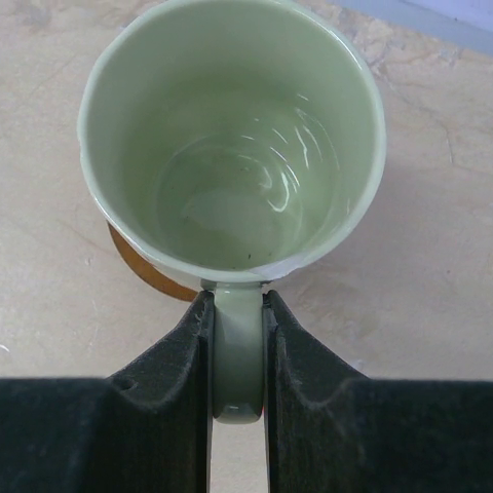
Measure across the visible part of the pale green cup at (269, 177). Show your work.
Real size ≈ 7.8 cm
Edges: (137, 250), (383, 115)
Apparent size = √((383 - 137)² + (250 - 115)²) = 281 px
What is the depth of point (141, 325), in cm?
23.4
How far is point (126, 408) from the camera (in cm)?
4.2
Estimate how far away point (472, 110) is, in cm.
27.1
